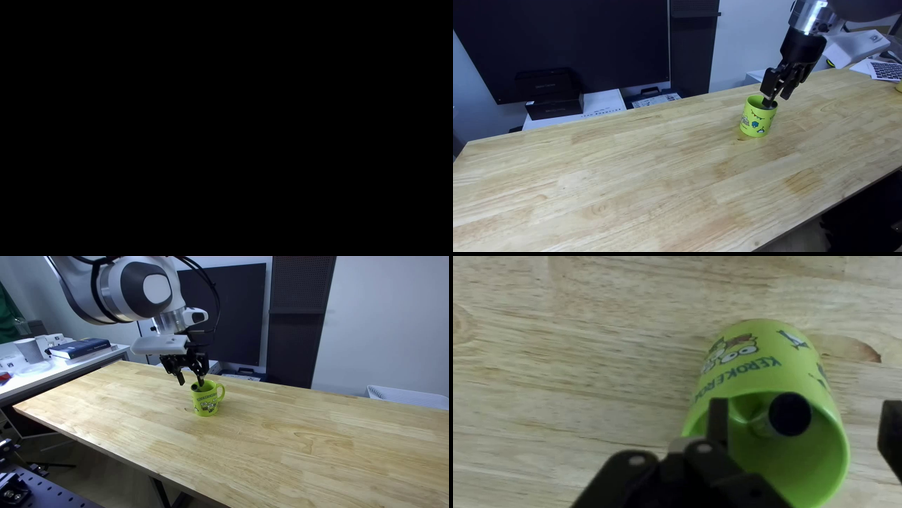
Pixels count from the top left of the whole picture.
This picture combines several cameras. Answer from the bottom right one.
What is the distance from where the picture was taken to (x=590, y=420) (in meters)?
0.333

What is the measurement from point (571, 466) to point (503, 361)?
0.099 m

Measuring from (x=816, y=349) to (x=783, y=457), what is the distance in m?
0.075

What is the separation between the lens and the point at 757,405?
0.949ft

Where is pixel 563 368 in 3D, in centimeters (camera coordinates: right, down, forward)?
(-8.0, -0.9, 31.5)

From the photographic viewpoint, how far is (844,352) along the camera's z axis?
27.3 cm

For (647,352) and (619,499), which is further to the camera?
(647,352)

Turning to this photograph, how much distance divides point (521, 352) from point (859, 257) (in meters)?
0.235

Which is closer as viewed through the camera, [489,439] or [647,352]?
[647,352]

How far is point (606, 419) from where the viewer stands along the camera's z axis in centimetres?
33.0

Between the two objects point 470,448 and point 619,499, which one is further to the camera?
point 470,448

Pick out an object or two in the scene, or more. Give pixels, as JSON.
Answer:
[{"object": "black marker", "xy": [789, 415]}]

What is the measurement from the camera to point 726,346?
0.247 metres

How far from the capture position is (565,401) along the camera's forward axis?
328 millimetres

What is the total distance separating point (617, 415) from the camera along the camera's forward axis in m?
0.327

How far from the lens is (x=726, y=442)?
131mm

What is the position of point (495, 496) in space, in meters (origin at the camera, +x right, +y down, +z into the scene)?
(-0.154, 0.099, 0.389)

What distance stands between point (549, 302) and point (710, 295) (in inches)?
4.20
